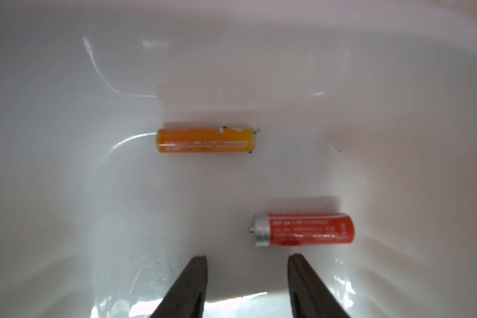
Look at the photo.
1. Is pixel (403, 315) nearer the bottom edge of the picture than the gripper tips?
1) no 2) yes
2
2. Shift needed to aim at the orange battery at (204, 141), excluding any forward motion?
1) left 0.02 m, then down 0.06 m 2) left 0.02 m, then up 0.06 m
2
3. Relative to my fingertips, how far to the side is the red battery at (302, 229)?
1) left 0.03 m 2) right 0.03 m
2
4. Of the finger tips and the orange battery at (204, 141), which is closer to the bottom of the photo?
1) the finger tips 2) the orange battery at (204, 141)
1
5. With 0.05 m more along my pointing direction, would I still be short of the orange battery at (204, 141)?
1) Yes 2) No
2
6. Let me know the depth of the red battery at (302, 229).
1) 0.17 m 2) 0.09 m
2
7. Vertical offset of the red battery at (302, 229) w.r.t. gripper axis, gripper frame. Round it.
Up 0.02 m.
